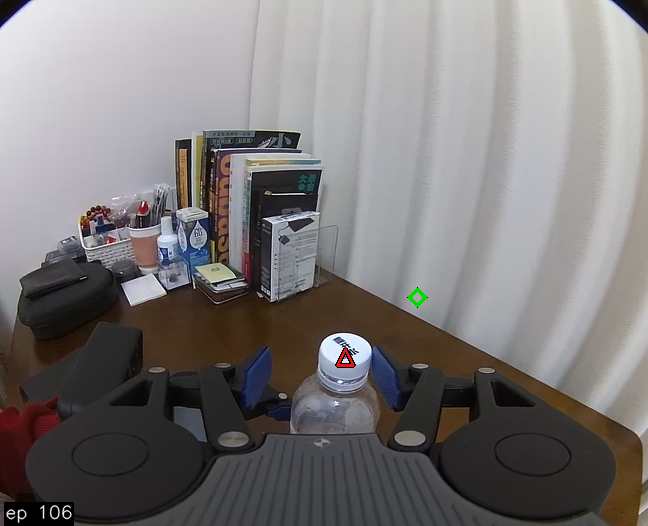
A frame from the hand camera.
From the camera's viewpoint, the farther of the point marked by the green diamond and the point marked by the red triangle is the point marked by the green diamond.
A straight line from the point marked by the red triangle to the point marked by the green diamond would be 438 mm long.
